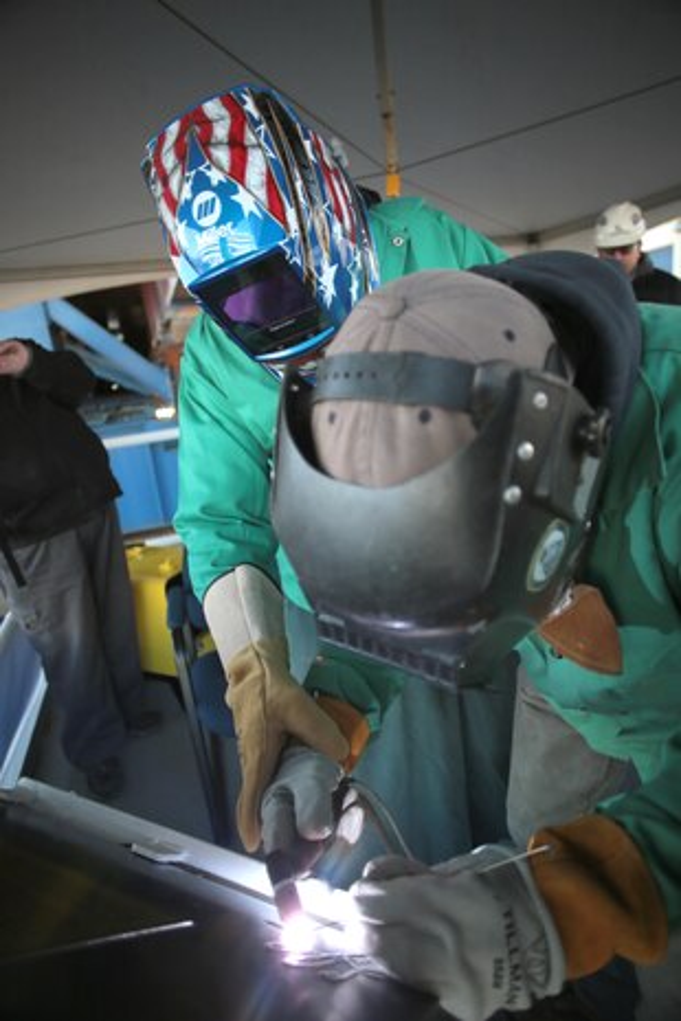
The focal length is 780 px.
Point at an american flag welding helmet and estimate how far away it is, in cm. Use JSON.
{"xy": [262, 222], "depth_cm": 93.4}
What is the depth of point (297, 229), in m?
0.965
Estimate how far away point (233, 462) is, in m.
1.109
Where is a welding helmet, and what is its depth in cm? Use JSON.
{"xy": [453, 459], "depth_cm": 53.2}
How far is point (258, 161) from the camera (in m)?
0.948
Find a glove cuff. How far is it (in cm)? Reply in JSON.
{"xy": [598, 894], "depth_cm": 61.5}
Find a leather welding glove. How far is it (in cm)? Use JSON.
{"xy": [264, 688], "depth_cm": 88.3}
